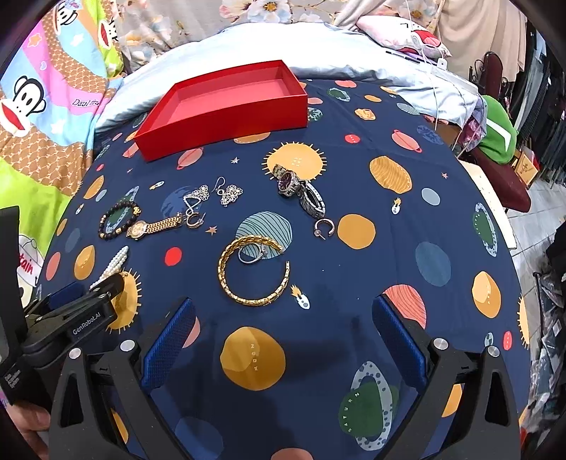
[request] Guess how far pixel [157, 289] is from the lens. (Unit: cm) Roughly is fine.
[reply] 17 centimeters.
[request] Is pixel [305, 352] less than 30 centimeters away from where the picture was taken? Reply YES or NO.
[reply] YES.
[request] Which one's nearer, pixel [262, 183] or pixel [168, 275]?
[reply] Pixel [168, 275] is closer to the camera.
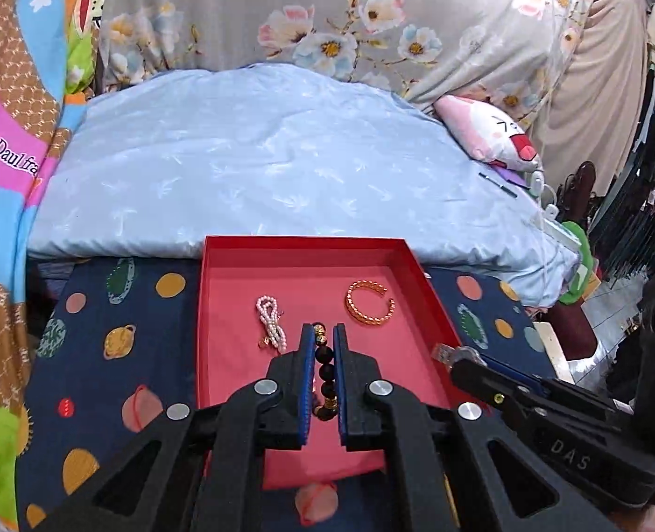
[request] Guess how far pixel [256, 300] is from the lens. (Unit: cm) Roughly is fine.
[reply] 30 centimeters.
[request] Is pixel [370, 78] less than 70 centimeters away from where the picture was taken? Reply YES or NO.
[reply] NO.
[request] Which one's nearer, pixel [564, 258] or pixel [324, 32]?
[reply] Pixel [564, 258] is closer to the camera.
